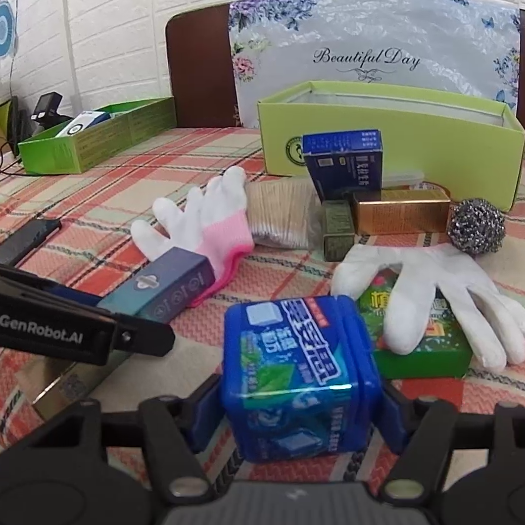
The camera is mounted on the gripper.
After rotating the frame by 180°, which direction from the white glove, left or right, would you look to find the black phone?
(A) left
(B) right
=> (B)
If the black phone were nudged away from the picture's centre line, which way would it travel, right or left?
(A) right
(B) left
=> (B)
